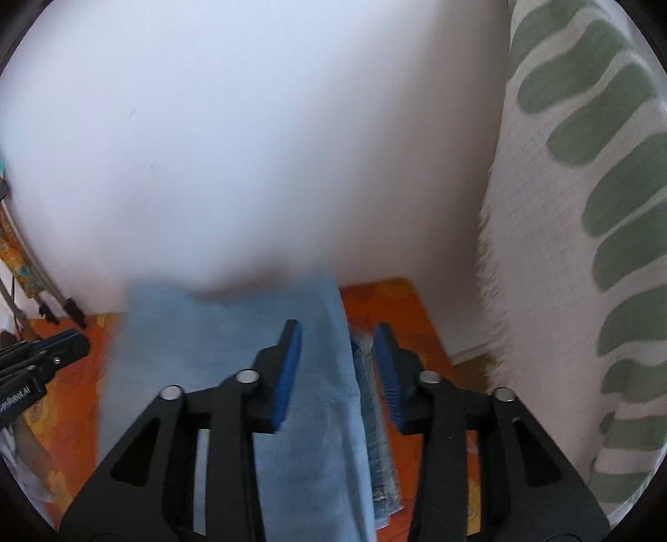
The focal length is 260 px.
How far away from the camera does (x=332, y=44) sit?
12.9 centimetres

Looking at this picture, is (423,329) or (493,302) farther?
(423,329)

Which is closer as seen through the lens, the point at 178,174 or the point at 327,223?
the point at 178,174

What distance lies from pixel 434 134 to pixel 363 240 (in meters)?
0.123

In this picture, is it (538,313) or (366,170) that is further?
(366,170)

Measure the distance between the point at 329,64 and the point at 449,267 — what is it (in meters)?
0.264

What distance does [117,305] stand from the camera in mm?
249

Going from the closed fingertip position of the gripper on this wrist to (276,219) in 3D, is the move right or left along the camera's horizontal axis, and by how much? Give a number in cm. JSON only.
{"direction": "left", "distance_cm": 5.2}

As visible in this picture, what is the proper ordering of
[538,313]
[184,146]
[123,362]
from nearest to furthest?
1. [538,313]
2. [184,146]
3. [123,362]

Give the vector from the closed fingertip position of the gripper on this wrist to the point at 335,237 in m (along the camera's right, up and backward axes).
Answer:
(0.001, 0.064, -0.116)

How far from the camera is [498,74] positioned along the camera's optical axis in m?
0.145

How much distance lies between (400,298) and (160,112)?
0.987ft

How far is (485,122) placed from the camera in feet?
0.590

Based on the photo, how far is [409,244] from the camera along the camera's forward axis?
0.267 meters

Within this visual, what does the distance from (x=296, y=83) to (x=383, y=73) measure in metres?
0.064

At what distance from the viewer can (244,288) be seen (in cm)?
26.9

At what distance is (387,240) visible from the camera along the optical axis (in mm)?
258

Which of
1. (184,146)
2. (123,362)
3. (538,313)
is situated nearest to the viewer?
(538,313)

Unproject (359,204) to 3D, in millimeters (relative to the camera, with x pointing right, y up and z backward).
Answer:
(23, 54, -225)

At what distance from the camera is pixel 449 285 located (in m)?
0.328

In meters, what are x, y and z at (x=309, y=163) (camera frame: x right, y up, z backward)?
(-0.019, 0.081, -0.191)

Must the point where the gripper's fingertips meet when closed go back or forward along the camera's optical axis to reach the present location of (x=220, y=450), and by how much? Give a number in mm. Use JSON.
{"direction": "back", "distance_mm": 81}

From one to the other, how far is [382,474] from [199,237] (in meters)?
0.260

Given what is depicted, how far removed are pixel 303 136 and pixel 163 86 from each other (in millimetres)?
119

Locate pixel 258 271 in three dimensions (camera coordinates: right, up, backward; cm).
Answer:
(-7.7, -0.6, -25.7)

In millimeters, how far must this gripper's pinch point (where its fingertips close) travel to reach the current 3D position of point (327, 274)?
148

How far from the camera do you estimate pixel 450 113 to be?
174 millimetres
